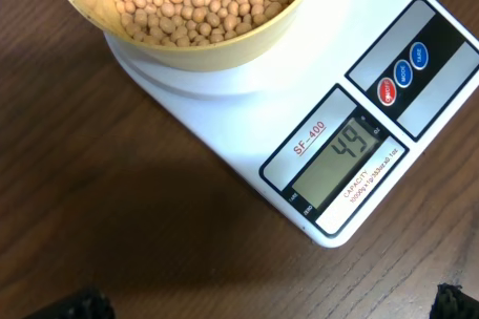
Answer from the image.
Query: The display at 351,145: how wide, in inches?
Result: 0.7 in
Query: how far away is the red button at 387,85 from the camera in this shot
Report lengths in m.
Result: 0.188 m
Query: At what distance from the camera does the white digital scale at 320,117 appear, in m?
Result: 0.182 m
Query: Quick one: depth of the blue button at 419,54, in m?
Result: 0.191 m
